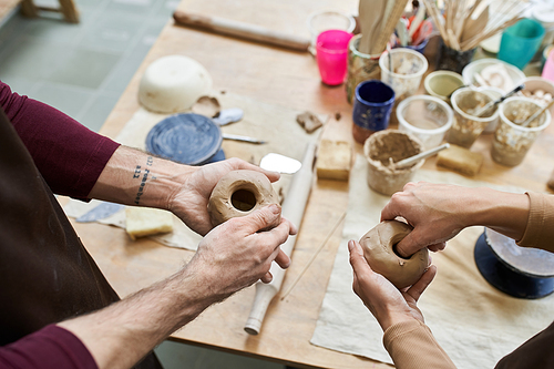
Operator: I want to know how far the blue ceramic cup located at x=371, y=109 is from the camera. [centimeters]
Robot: The depth is 86.3 cm.
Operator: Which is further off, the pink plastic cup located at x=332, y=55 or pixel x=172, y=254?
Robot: The pink plastic cup located at x=332, y=55 is further away.
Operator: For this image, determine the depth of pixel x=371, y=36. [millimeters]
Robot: Maybe 896 mm.
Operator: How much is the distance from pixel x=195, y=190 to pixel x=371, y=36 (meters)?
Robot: Straight line: 0.409 m.
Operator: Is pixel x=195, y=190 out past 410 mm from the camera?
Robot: yes
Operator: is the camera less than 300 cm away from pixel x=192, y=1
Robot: yes
